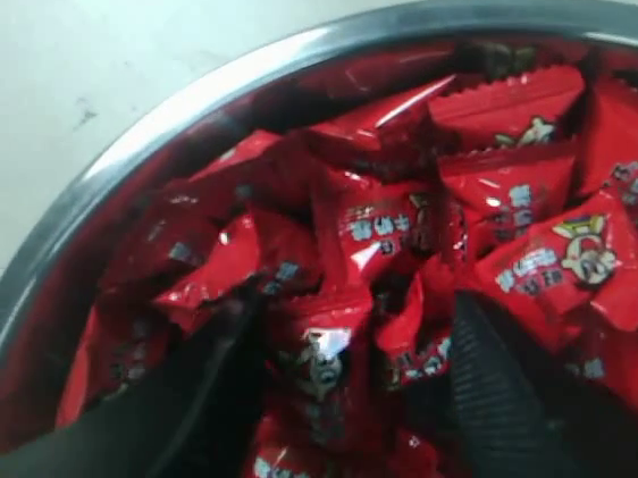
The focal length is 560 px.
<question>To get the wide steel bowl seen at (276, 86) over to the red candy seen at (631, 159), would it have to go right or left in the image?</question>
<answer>right</answer>
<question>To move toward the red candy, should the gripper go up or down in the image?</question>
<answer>up</answer>
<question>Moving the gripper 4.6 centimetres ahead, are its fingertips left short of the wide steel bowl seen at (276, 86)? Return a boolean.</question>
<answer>false</answer>
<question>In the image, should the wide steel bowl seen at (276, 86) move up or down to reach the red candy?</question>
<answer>down</answer>
